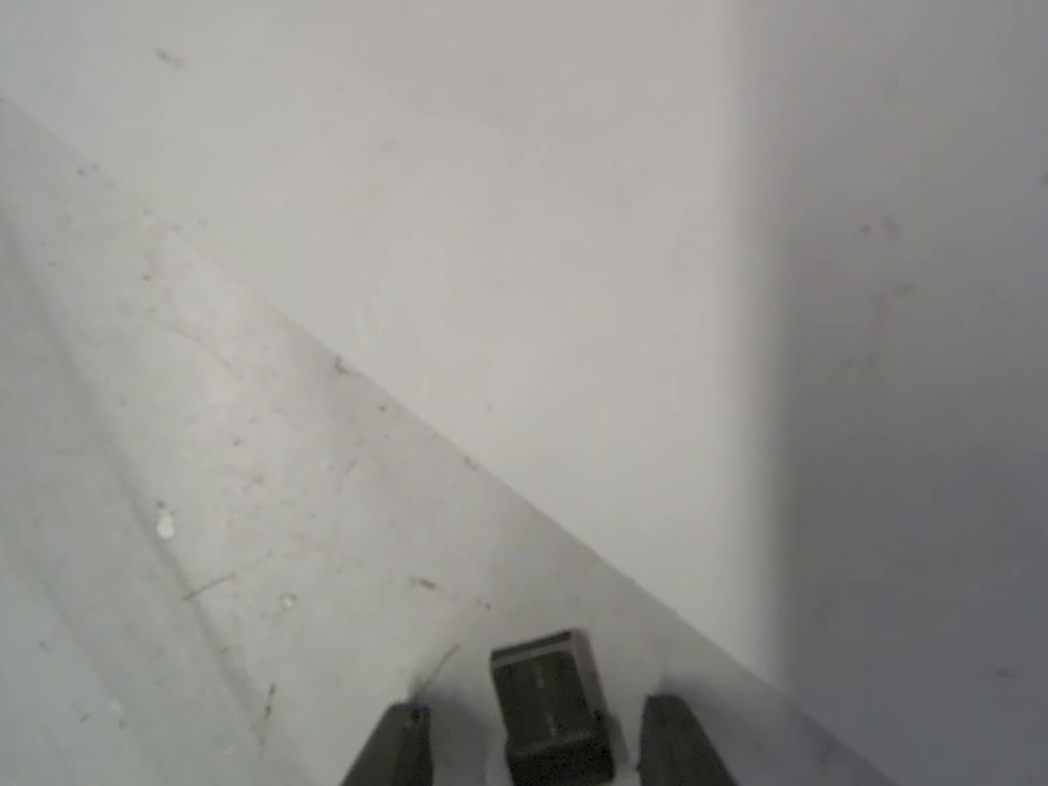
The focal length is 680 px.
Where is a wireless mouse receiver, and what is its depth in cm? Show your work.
Position in the image: (555, 718)
Opposite edges: (504, 727), (605, 704)
Span in pixels = √((605 − 504)² + (727 − 704)²) = 104 px
True span ≈ 1.5 cm
Depth = focal length × true span / span in pixels = 680 × 1.5 / 104 = 9.8 cm
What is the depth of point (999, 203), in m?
0.077
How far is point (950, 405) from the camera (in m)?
0.080
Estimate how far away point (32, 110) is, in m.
0.076
